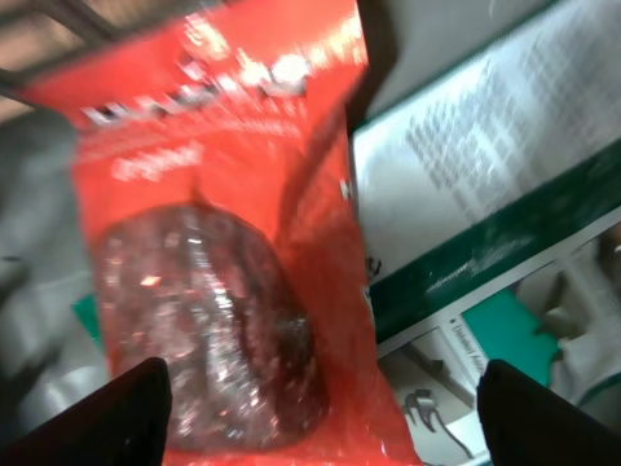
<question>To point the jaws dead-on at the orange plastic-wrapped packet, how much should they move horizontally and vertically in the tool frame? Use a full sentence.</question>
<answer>Aligning the claw with the orange plastic-wrapped packet in the gripper's own frame takes 3.9 cm left and 4.8 cm up.</answer>
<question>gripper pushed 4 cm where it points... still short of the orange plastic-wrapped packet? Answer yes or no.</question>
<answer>yes</answer>
